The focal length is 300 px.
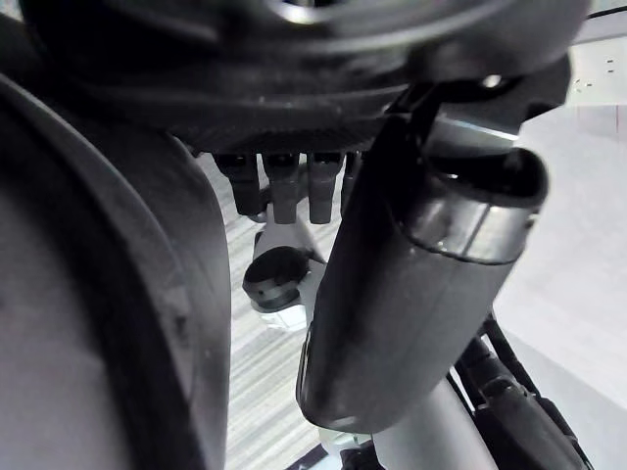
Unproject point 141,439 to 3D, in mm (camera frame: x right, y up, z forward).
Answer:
(-39, -41, 62)

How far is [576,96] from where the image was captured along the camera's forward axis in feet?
1.46

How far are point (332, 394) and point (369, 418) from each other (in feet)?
0.04

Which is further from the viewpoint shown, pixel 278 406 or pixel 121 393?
pixel 278 406

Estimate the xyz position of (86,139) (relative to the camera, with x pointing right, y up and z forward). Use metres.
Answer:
(-0.054, 0.024, 0.067)

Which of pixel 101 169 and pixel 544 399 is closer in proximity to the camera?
pixel 101 169

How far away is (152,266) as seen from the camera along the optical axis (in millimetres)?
70

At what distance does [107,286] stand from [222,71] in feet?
0.16

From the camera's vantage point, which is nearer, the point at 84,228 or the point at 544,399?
the point at 84,228

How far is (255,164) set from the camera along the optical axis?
12.7cm

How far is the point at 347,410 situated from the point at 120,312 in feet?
0.19

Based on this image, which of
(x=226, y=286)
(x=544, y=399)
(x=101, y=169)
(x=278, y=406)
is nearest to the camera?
(x=101, y=169)

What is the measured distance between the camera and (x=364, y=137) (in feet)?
0.21

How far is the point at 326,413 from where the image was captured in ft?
0.26

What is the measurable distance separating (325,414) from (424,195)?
2.57 inches

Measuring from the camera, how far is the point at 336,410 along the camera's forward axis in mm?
78

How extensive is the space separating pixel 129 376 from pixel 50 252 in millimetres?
29

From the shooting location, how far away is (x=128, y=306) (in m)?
0.07

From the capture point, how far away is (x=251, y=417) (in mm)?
927

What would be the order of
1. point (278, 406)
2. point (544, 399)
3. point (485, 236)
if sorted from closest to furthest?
point (485, 236) < point (544, 399) < point (278, 406)

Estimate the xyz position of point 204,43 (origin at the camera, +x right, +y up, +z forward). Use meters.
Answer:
(-0.017, 0.028, 0.041)

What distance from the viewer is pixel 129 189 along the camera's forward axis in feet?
0.23

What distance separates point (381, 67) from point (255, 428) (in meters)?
1.11
